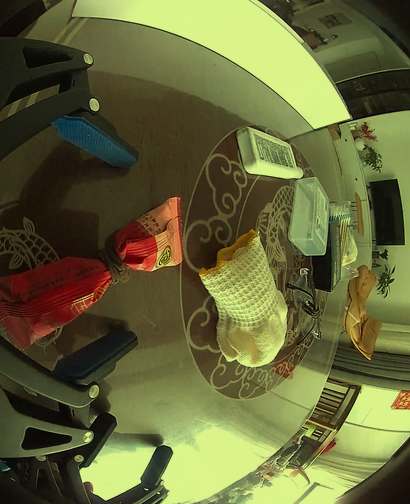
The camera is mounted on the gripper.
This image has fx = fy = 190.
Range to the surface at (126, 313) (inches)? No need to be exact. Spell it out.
Four inches.
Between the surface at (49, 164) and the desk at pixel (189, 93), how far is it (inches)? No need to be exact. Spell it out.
Five inches.
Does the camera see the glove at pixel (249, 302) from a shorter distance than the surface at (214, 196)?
Yes.
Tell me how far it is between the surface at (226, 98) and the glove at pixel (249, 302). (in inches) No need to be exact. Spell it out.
Eight inches.
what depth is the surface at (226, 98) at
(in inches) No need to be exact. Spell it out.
Seven inches.
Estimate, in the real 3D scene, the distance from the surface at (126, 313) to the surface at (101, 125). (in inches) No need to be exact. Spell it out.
Four inches.
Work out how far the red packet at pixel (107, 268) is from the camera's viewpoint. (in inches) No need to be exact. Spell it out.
Three inches.
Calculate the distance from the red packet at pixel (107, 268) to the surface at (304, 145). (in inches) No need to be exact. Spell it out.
Fourteen inches.
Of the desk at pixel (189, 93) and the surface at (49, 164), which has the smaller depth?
The surface at (49, 164).
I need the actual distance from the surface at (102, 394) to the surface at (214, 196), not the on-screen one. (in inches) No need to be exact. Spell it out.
Seven inches.
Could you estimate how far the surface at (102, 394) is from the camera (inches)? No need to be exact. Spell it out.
Four inches.
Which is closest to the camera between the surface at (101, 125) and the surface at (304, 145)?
The surface at (101, 125).
